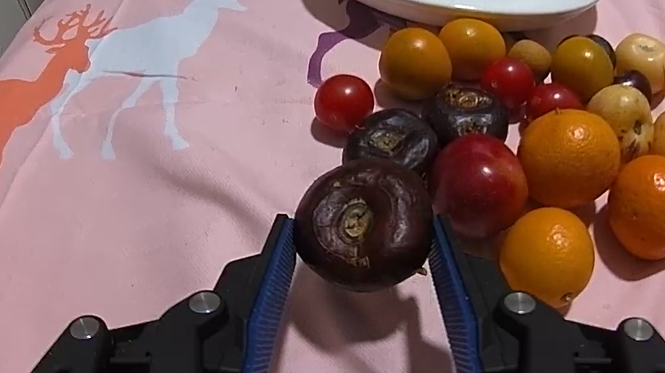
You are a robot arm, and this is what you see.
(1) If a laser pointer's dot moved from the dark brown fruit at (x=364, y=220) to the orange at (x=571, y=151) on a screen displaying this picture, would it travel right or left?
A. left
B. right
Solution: B
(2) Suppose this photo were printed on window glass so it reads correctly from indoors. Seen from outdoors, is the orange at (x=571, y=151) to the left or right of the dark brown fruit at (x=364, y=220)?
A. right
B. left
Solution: B
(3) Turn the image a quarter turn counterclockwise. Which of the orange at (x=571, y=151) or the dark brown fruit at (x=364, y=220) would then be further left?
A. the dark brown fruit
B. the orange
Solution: B
